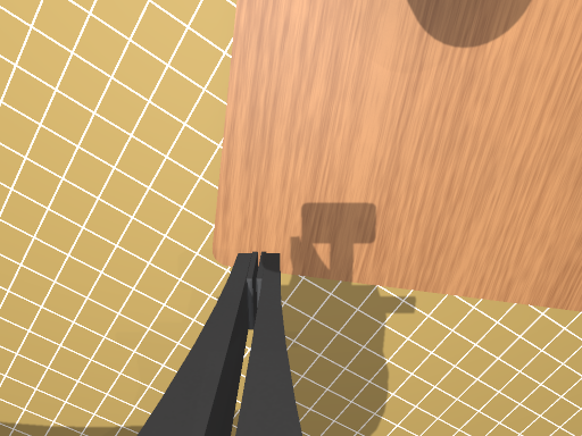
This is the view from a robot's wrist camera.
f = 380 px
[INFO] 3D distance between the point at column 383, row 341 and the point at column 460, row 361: 7.2 cm.
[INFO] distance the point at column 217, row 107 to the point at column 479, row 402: 33.5 cm.
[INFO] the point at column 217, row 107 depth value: 25.0 cm.
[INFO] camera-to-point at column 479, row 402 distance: 34.0 cm.
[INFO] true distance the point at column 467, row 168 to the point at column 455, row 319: 12.6 cm.
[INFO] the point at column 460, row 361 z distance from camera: 32.4 cm.
